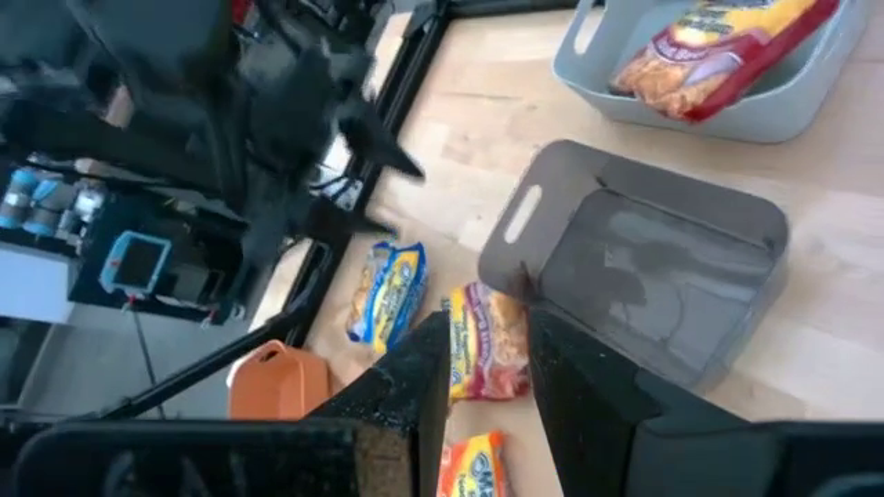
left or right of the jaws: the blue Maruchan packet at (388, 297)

Left

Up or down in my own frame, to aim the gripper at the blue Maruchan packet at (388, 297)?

Down

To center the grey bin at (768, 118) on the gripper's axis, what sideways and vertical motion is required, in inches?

Right 8.2 in, up 1.4 in

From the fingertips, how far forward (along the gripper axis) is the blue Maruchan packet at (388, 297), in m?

0.383 m

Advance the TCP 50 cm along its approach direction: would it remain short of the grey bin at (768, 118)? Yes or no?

No

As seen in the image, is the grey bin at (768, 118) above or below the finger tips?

Above

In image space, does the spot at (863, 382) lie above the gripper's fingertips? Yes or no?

No

